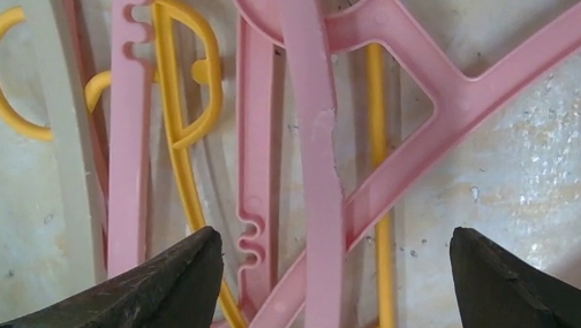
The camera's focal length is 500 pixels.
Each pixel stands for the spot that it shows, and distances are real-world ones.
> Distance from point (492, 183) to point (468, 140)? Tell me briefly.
Point (468, 140) and point (492, 183) sit about 0.9 in from each other.
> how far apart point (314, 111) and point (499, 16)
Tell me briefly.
The distance from point (314, 111) to point (499, 16) is 3.4 in.
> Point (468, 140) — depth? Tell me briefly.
The camera sees point (468, 140) at a depth of 8.1 in.
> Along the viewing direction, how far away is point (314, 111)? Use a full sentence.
The distance from the camera to point (314, 111) comes out to 7.5 in.
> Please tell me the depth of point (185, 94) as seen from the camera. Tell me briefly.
The z-distance from the camera to point (185, 94) is 9.1 in.
